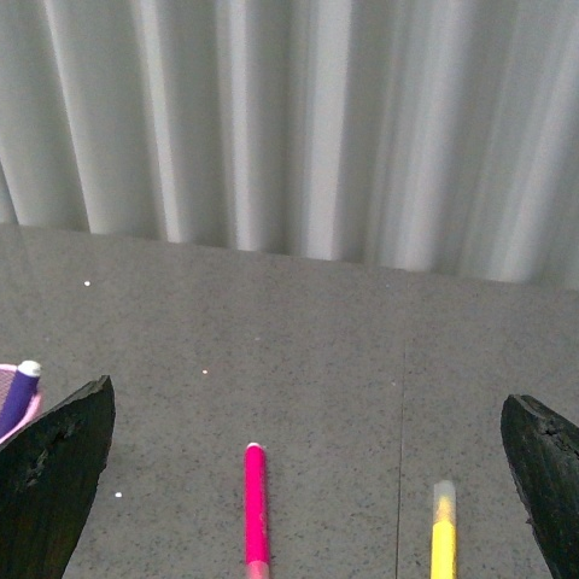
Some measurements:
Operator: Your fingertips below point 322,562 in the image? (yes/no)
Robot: No.
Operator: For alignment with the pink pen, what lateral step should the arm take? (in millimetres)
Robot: 16 millimetres to the left.
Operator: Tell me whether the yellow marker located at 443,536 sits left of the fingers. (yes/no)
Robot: No.
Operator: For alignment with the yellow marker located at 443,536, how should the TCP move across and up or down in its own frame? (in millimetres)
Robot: 108 millimetres to the right, 230 millimetres down.
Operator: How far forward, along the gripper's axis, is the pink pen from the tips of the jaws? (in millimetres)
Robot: ~110 millimetres.
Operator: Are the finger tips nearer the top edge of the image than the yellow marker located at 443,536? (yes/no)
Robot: Yes.
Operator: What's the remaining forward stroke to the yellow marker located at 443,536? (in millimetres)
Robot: ~121 millimetres.
